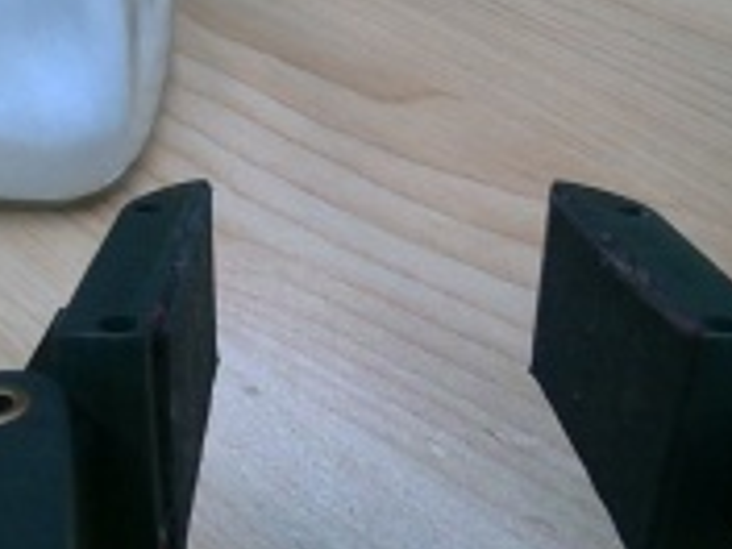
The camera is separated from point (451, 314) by 16.8 cm.
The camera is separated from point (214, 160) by 18.7 cm.
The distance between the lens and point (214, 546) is 13.4 cm.
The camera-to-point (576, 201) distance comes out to 10.0 cm.
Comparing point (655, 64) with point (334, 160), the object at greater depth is point (655, 64).
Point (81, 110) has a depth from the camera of 15.9 cm.
